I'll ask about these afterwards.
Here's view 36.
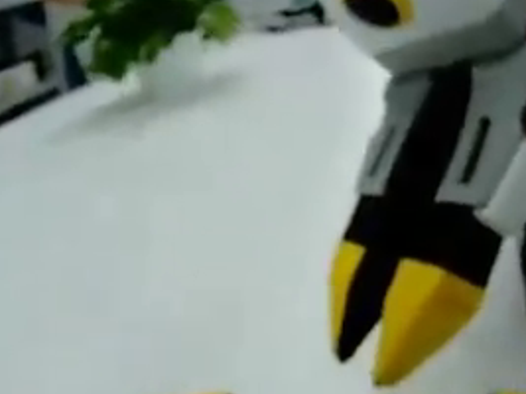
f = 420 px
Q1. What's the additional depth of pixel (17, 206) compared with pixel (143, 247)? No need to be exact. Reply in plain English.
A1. From the camera, pixel (17, 206) is more distant than pixel (143, 247) by 14 cm.

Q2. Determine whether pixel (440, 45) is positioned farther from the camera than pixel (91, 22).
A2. no

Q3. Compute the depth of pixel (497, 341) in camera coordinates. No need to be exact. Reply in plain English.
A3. In camera coordinates, pixel (497, 341) has a depth of 19 cm.

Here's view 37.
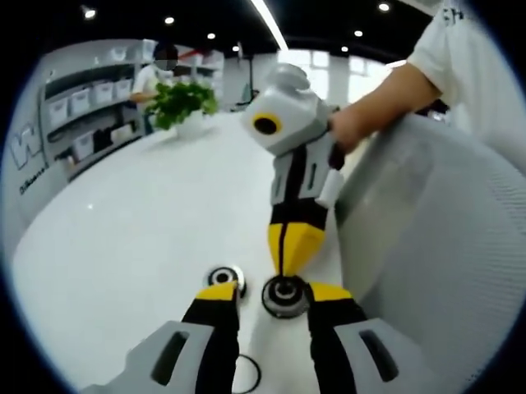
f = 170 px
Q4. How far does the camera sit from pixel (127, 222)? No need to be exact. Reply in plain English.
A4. The distance between the lens and pixel (127, 222) is 24 cm.

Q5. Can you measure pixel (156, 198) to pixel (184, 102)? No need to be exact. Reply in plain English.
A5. The direct distance between pixel (156, 198) and pixel (184, 102) works out to 53 cm.

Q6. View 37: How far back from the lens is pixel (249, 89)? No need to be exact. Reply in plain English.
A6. The distance from the camera to pixel (249, 89) comes out to 178 cm.

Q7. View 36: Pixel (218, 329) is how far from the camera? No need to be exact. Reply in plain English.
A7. Seen from the camera, pixel (218, 329) lies at a depth of 24 cm.

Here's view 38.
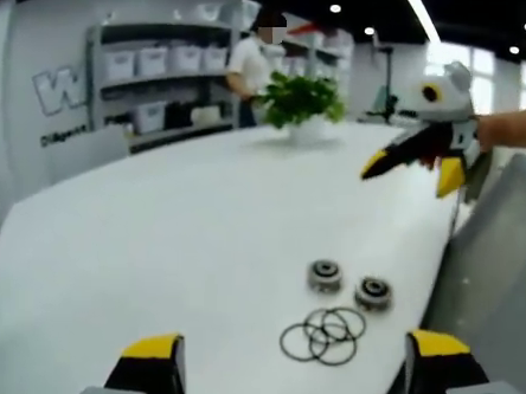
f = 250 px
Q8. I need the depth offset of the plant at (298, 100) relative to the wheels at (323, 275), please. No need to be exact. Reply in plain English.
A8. The distance from the camera to the plant at (298, 100) exceeds that to the wheels at (323, 275) by 62 cm.

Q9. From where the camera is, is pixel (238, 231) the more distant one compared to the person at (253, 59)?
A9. no

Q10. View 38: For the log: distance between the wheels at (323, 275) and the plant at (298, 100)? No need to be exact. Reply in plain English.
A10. In the real scene, the wheels at (323, 275) and the plant at (298, 100) are separated by 76 cm, point to point.

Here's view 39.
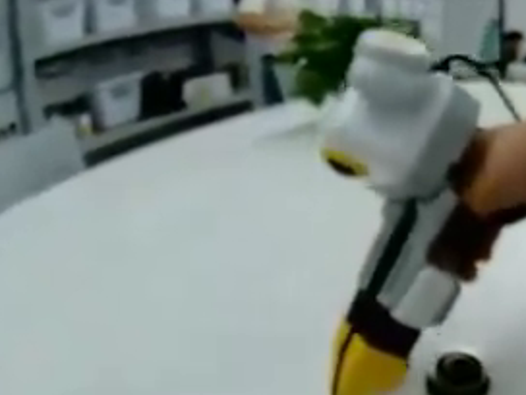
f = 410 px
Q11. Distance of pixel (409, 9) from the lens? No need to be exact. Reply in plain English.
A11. From where the picture was taken, pixel (409, 9) is about 373 cm away.

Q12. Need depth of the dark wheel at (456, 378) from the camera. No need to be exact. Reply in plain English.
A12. Looking through the camera, the dark wheel at (456, 378) is about 21 cm away.

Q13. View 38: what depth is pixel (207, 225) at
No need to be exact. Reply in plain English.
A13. The distance from the camera to pixel (207, 225) is 42 cm.

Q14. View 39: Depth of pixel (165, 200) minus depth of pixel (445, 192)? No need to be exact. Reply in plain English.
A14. Along the viewing axis, pixel (165, 200) lies beyond pixel (445, 192) by 53 cm.

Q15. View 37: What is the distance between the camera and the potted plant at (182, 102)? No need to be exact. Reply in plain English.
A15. The picture puts the potted plant at (182, 102) at a depth of 60 cm.

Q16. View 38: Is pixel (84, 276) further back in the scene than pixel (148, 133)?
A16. no

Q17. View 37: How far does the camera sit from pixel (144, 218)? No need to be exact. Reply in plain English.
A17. The z-distance from the camera to pixel (144, 218) is 26 cm.

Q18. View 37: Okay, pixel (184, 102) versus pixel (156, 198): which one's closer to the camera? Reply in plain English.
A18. The nearer to the camera, of pixel (184, 102) and pixel (156, 198), is pixel (156, 198).

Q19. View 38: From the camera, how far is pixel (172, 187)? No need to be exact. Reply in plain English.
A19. Pixel (172, 187) is at a depth of 61 cm.

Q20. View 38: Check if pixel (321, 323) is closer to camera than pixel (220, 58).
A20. yes

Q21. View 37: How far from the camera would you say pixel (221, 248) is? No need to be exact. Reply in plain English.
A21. The scene depth at pixel (221, 248) is 21 cm.

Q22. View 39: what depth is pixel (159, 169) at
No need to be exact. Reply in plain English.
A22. Pixel (159, 169) sits 94 cm from the camera.

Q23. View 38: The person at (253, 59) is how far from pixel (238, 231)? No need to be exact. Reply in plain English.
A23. As the crow flies, pixel (238, 231) to the person at (253, 59) is 177 cm.

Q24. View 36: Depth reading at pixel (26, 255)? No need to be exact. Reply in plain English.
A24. In camera coordinates, pixel (26, 255) has a depth of 36 cm.

